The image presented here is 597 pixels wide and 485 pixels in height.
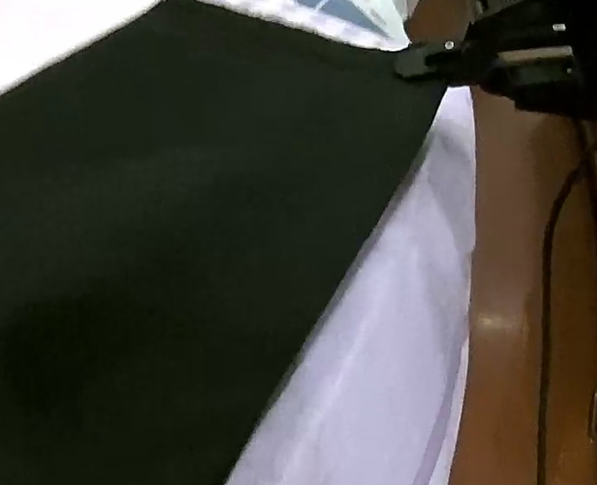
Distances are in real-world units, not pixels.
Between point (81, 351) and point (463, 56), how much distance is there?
0.237m

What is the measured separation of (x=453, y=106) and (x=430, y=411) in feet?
0.783

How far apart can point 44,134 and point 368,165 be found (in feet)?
0.483

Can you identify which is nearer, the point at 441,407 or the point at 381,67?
the point at 441,407

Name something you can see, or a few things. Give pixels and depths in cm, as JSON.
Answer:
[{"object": "black pants", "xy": [32, 325], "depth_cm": 13.8}, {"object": "bed", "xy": [333, 472], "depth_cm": 13.6}]

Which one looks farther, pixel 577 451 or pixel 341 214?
pixel 577 451

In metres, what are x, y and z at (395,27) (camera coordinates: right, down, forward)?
(0.160, -0.325, 0.700)

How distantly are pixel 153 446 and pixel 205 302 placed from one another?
5.1 cm

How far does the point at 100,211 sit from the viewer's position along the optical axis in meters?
0.175

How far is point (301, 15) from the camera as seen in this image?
38.5cm

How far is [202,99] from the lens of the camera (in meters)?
0.246

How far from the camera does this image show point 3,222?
16.2 centimetres

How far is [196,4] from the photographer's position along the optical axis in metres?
0.324

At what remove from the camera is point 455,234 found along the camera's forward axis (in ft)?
0.764

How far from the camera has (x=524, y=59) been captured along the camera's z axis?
0.263 m

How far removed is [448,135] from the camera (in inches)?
11.84

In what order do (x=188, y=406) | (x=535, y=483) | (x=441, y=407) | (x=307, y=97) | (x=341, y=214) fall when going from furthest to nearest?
1. (x=535, y=483)
2. (x=307, y=97)
3. (x=341, y=214)
4. (x=441, y=407)
5. (x=188, y=406)

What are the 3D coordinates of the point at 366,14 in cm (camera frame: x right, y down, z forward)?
(10.7, -30.9, 62.9)
